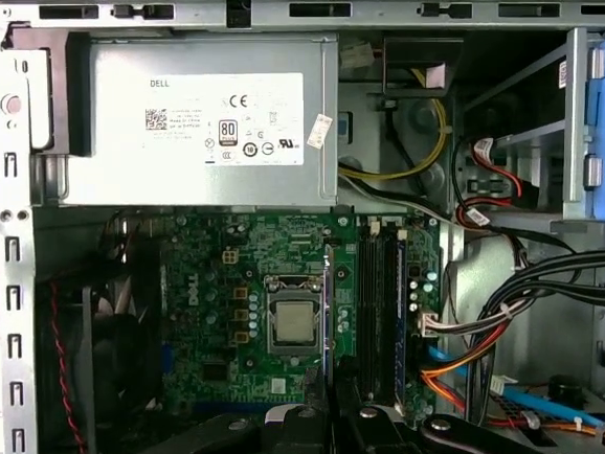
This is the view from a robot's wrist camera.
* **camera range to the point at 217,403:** 0.347 m
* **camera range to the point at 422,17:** 0.179 m
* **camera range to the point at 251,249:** 0.340 m
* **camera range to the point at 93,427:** 0.203 m
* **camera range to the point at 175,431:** 0.310 m
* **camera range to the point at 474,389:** 0.295 m
